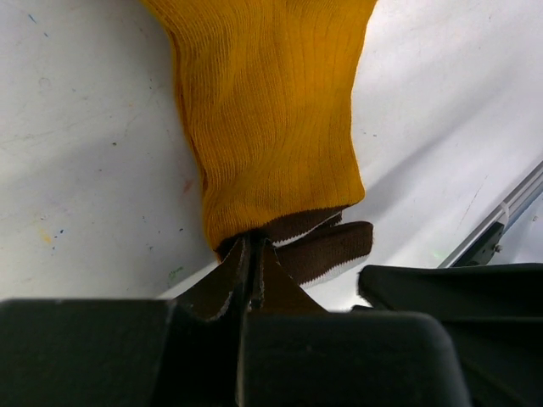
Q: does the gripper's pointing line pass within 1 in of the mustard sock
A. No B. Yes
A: A. No
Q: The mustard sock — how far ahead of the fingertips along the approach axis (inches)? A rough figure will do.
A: 1 in
